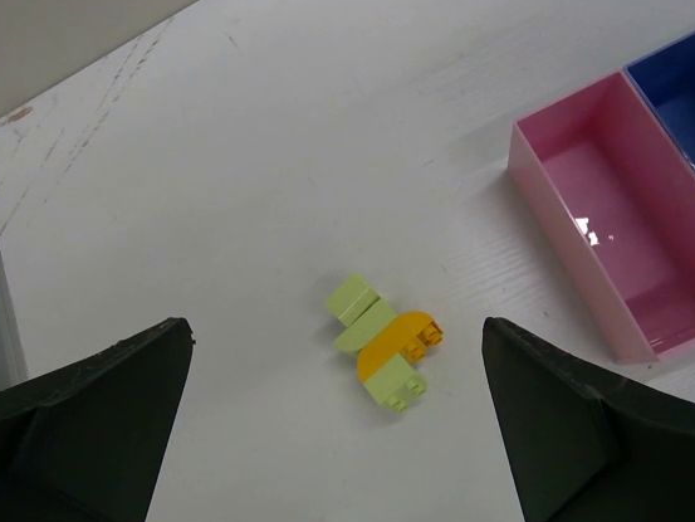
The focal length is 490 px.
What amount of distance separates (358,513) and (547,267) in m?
0.223

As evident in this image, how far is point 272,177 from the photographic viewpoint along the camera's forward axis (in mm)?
428

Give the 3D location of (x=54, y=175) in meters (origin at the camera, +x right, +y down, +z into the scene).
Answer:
(-0.290, -0.084, 0.487)

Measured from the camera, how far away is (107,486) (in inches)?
3.98

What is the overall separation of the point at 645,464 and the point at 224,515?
0.367 meters

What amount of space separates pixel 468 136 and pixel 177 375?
0.321 metres

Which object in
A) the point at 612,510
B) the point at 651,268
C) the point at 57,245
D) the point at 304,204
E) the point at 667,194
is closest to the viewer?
the point at 612,510

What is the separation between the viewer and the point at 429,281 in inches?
14.71

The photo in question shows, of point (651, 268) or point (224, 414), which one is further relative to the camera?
point (224, 414)

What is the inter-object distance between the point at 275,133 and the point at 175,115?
0.354 feet

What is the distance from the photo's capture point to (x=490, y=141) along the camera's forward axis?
389mm

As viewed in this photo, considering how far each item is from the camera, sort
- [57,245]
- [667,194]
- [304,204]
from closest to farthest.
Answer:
[667,194]
[304,204]
[57,245]

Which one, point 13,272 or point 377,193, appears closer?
point 377,193

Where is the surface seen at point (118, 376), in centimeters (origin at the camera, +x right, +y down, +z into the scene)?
(-5.0, 2.5, 10.7)

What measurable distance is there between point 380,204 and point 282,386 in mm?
164

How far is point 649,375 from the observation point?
323 mm

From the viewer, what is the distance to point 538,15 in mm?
406

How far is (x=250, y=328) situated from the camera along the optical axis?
39.8 centimetres

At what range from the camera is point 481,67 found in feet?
1.334

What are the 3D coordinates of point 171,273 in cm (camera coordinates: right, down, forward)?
(-15.3, 1.1, 42.8)

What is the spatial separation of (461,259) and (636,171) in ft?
0.432

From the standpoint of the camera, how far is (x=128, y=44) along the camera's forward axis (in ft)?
1.654
